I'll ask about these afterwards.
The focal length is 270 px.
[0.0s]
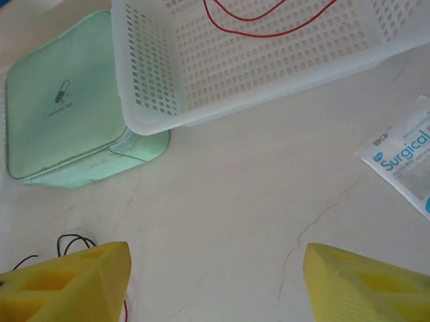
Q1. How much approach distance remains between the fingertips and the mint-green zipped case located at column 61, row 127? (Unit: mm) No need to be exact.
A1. 294

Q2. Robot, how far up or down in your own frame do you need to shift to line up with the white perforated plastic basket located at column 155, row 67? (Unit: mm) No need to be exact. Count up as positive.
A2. +22

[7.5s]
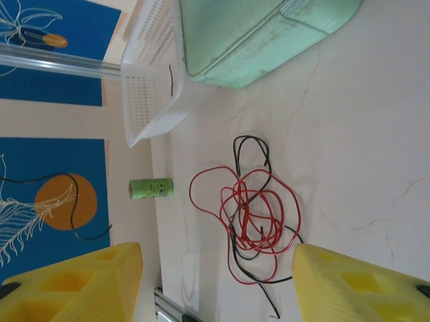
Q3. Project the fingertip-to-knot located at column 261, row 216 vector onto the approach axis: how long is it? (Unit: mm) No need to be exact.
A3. 267

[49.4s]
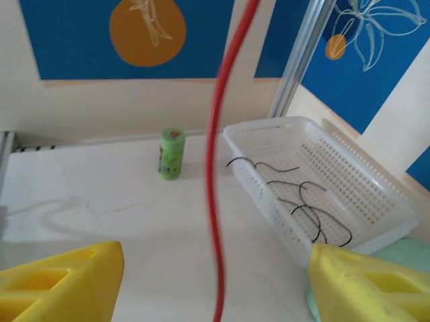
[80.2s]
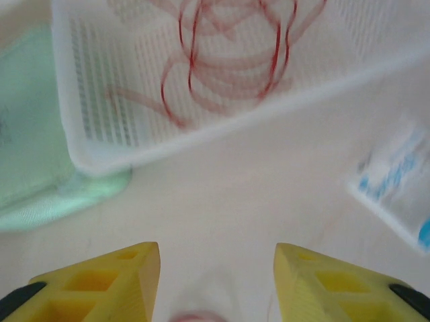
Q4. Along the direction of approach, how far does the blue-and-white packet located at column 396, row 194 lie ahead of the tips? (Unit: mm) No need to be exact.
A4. 149

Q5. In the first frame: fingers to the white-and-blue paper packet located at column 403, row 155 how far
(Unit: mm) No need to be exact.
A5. 291

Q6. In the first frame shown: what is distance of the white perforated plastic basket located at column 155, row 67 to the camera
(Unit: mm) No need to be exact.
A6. 382

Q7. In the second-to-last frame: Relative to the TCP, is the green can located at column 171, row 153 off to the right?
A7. No.

